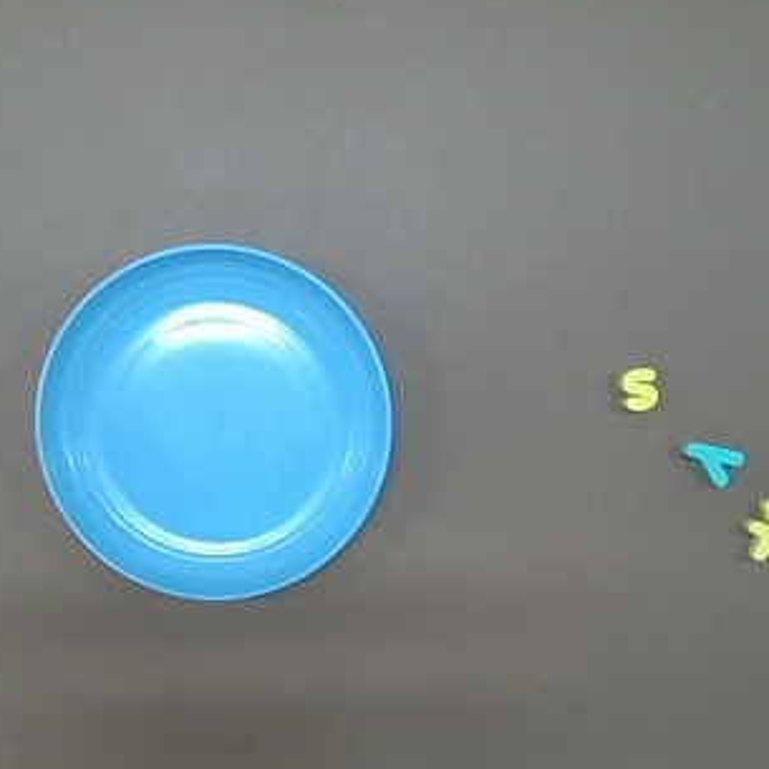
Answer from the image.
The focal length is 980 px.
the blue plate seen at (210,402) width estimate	20 centimeters.
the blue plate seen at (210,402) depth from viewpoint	56 centimeters.
